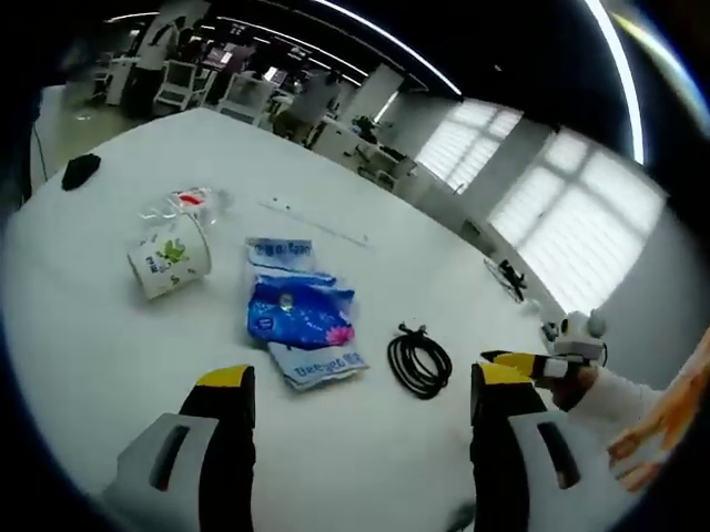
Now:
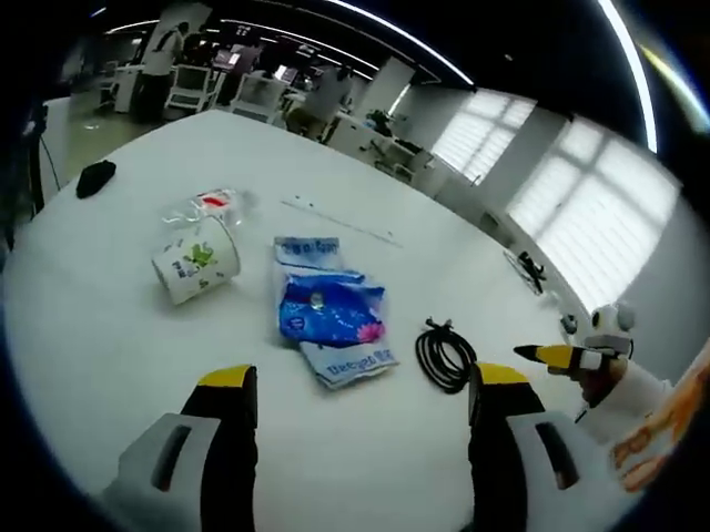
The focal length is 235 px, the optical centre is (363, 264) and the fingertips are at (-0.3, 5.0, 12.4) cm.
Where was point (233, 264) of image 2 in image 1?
[204, 261]
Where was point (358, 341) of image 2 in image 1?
[327, 344]
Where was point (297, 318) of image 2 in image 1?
[265, 318]
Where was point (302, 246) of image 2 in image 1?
[275, 247]
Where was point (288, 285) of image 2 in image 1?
[257, 285]
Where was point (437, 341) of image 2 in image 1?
[410, 347]
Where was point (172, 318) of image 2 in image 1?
[145, 314]
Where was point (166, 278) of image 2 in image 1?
[140, 273]
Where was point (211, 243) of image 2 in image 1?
[183, 240]
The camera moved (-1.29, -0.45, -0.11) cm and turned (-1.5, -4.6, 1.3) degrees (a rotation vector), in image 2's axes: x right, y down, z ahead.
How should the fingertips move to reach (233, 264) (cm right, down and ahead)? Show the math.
In image 1: (204, 261)
Lens distortion: too large to triangulate
Depth by eye ≈ 21.3 cm
Right of the camera ≈ -13.2 cm
Down from the camera ≈ 0.0 cm
From the fingertips = (right, down, depth) - fingertips = (-13.2, 0.0, 21.3) - (-0.3, 5.0, 12.4) = (-12.9, -5.0, 8.9) cm
Between the fingers? no
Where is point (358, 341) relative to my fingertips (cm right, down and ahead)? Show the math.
In image 1: (327, 344)
Lens distortion: too large to triangulate
Depth by eye ≈ 26.2 cm
Right of the camera ≈ -0.5 cm
Down from the camera ≈ 9.0 cm
From the fingertips = (right, down, depth) - fingertips = (-0.5, 9.0, 26.2) - (-0.3, 5.0, 12.4) = (-0.2, 4.0, 13.8) cm
Between the fingers? no
